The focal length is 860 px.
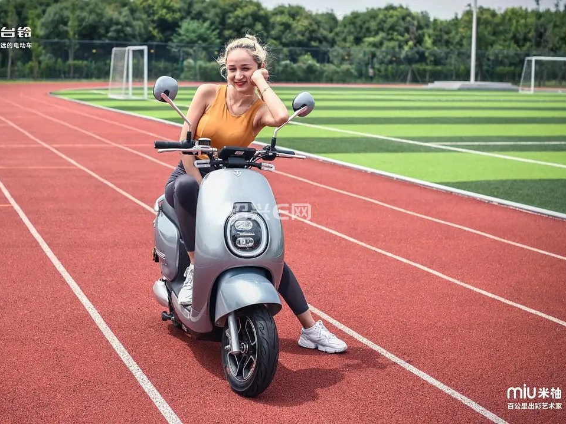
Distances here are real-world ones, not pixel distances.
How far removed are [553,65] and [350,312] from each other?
59.1m

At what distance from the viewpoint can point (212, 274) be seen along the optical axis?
4.49 meters

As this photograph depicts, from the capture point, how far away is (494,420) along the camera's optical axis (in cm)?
425

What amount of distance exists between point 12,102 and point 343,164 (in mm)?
22108

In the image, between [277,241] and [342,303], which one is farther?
[342,303]

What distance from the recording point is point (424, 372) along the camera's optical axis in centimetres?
488

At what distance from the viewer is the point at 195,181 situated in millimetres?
4864

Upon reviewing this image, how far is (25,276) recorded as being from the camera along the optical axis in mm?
6848

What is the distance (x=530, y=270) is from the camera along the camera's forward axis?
742 centimetres

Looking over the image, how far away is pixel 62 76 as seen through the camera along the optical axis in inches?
2363

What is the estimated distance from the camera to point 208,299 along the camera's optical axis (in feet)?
15.0

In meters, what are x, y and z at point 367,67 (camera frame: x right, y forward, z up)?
(7.12, 72.56, 12.21)

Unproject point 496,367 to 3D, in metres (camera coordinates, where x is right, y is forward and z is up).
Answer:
(1.24, 5.00, -0.90)

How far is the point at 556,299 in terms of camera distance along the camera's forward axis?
21.4 feet

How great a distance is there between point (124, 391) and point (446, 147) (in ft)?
48.5

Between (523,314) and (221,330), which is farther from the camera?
(523,314)

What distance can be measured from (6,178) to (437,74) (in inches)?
2522

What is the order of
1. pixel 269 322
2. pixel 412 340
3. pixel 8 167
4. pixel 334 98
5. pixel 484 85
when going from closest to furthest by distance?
pixel 269 322, pixel 412 340, pixel 8 167, pixel 334 98, pixel 484 85

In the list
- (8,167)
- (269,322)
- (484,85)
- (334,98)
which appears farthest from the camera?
(484,85)

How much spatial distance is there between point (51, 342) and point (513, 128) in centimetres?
2035

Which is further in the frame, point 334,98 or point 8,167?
point 334,98

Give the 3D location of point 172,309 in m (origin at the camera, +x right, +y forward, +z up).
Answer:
(-0.70, 5.40, -0.61)

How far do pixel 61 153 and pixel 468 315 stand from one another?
1172 cm
